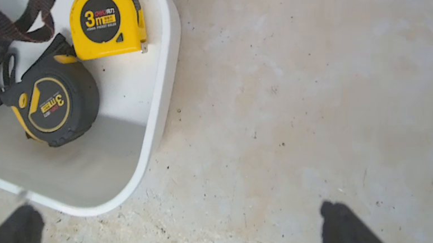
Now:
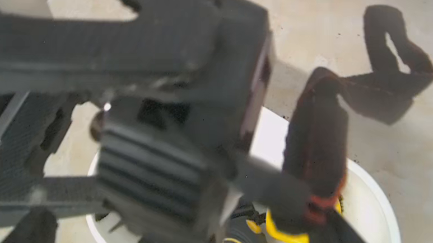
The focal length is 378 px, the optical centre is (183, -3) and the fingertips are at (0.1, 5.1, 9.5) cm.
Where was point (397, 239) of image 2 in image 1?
[165, 9]
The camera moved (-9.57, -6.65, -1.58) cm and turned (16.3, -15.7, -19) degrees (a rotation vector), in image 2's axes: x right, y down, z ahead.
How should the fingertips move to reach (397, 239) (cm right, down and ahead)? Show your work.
Match in image 1: (165, 9)
Lens distortion: small
With the camera's turn undone = (165, 9) rotated by (-16.3, 15.7, 19) degrees = (248, 132)
Parallax in x = 248 - 397 = -149 px
Pixels from centre = 248 - 183 = 65 px
Depth = (focal length · move right - pixels from centre · move ahead) / parallax = (378 · (-9.57) - 65 · (-1.58)) / (-149) = (-3617.46 - (-102.7)) / (-149) = -3514.76 / (-149) = 23.6 cm
Right of the camera ≈ 13.4 cm
Down from the camera ≈ 14.1 cm
From the fingertips = (right, down, depth) - fingertips = (13.4, 14.1, 23.6) - (0.1, 5.1, 9.5) = (13.3, 9.0, 14.1) cm
Between the fingers? no
